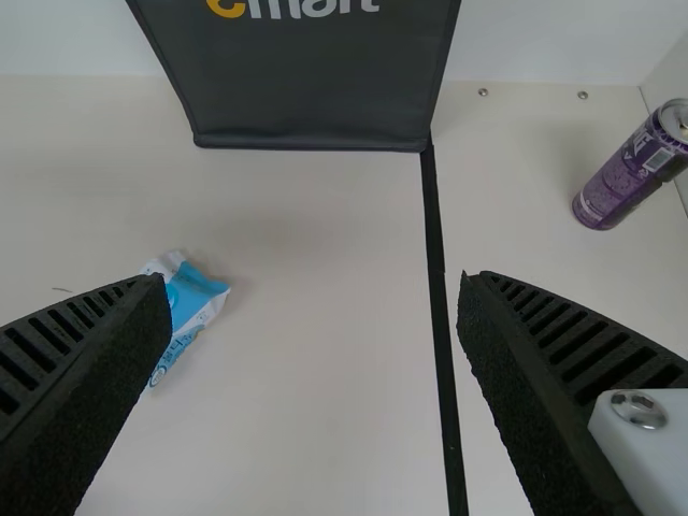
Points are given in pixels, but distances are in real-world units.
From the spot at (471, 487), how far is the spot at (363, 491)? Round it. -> Approximately 10 cm.
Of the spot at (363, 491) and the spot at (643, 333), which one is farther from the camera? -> The spot at (643, 333) sits farther back.
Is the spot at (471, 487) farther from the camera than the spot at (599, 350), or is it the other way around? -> The spot at (471, 487), by depth.
